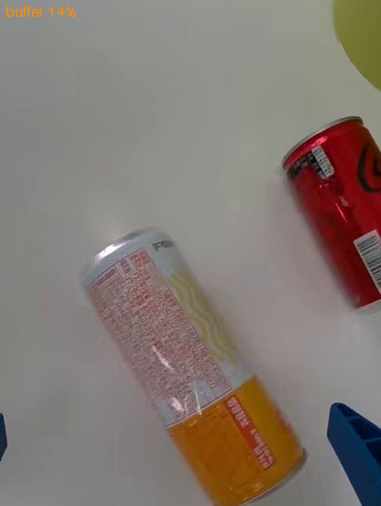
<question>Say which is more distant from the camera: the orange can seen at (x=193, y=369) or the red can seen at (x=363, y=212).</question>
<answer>The red can.</answer>
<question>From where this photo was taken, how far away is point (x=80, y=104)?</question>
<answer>29.7 cm.</answer>
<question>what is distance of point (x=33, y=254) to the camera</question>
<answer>25.8 cm.</answer>
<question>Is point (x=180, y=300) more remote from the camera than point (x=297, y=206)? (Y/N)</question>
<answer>N.</answer>
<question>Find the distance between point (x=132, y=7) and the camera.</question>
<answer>33.1 cm.</answer>
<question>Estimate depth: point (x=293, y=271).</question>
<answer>28.5 cm.</answer>
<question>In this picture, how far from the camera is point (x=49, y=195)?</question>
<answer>27.2 cm.</answer>
